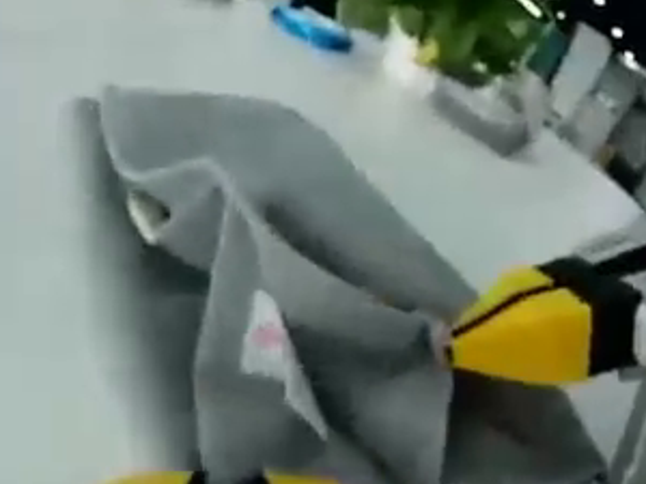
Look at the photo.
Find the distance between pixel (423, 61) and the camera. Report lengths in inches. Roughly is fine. 28
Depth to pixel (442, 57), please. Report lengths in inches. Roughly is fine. 27
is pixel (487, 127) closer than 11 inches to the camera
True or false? False
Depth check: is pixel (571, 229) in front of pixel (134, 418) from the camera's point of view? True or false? False
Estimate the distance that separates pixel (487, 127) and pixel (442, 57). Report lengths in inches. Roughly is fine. 5
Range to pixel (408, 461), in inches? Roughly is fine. 6
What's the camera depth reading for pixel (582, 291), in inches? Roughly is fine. 6
